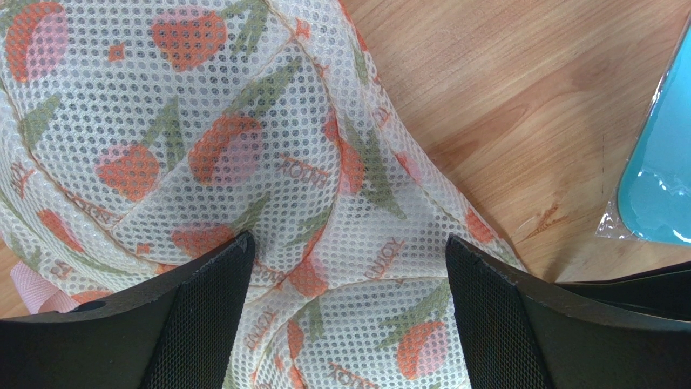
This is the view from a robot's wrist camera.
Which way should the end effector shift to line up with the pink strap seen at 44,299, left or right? left
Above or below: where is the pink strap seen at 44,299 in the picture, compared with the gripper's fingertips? below
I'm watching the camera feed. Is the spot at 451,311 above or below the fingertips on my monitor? below
